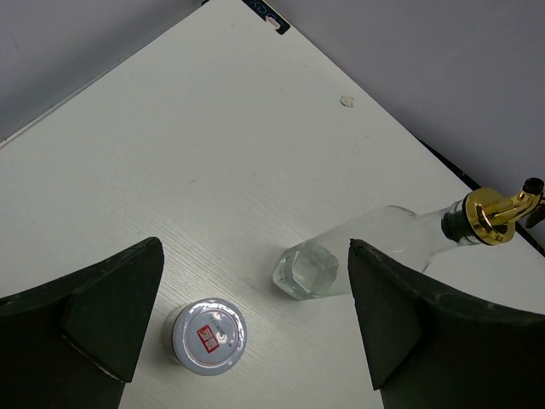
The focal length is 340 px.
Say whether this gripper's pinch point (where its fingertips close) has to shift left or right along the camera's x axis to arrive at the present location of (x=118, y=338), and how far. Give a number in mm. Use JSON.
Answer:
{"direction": "left", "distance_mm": 42}

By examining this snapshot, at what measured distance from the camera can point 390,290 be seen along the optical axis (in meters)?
0.097

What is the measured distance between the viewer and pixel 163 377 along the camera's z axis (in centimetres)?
33.3

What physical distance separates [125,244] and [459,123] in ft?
1.853

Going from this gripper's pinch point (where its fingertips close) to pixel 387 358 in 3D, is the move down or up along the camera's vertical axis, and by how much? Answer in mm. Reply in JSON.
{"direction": "down", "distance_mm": 29}

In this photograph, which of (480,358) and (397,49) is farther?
(397,49)

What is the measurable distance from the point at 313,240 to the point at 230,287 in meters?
0.113

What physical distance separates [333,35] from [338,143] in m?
0.190

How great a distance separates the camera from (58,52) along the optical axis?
1.213 feet

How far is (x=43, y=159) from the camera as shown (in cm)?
35.3

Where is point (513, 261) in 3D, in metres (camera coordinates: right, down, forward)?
(0.452, 0.097, 0.602)

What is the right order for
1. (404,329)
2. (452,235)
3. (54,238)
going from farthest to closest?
(54,238)
(452,235)
(404,329)

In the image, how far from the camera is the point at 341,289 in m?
0.324

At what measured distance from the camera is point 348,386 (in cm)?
40.5

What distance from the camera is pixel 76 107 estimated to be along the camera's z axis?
1.260ft

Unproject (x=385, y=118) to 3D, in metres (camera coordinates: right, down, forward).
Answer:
(0.210, -0.156, 0.586)

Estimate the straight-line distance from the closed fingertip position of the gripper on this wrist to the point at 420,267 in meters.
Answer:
0.159

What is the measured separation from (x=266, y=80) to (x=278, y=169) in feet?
0.482

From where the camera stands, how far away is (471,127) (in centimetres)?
57.0

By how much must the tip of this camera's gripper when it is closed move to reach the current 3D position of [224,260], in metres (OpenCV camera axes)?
(-0.044, 0.045, 0.245)

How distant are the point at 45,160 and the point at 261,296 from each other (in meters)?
0.282

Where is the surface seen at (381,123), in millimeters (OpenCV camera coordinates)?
(201, -145, 578)

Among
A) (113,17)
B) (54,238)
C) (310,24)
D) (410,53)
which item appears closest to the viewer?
(54,238)

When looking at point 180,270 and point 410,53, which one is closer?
point 180,270

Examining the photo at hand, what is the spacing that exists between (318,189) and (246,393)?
0.274 m

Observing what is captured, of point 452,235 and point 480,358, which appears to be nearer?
point 480,358

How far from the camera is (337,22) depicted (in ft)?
1.757
